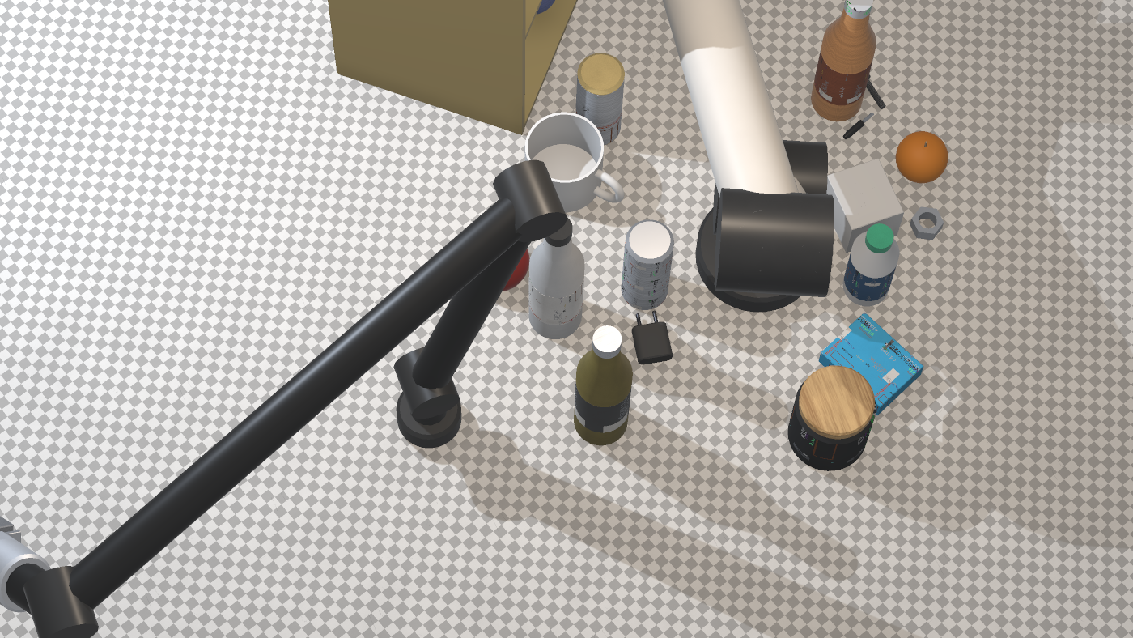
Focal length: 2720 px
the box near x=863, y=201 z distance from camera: 3.06 metres.
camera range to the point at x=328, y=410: 3.01 metres.
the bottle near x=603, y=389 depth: 2.87 metres.
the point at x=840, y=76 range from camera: 3.07 metres.
